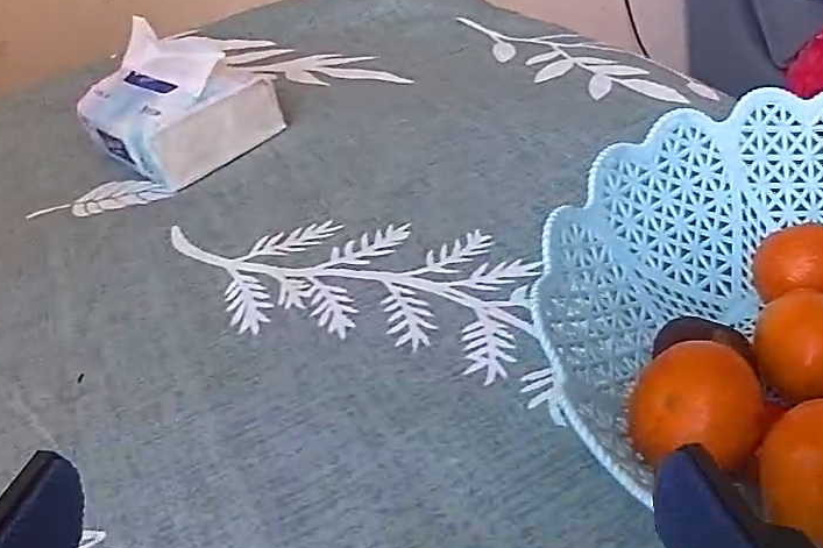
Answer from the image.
1. In a selfie-style mirrored version of this photo, is the tissue pack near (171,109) on the left side?
no
2. Swinging the camera to the right, is the tissue pack lost from view earlier or later than the middle of the current shot?
earlier
